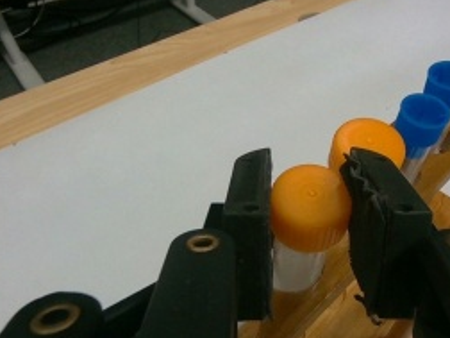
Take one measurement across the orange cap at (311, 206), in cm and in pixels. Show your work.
Physical size ≈ 1.9 cm
Endpoints: (311, 165), (311, 251)
Apparent size = 251 − 165 = 86 px
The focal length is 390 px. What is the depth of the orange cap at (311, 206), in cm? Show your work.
Depth = focal length × physical size ÷ apparent size = 390 × 1.9 ÷ 86 = 8.6 cm
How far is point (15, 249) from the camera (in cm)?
22.7
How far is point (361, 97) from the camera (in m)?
0.336
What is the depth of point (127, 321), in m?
0.066
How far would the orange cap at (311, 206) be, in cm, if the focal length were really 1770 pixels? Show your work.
Depth = focal length × physical size ÷ apparent size = 1770 × 1.9 ÷ 86 = 39.1 cm
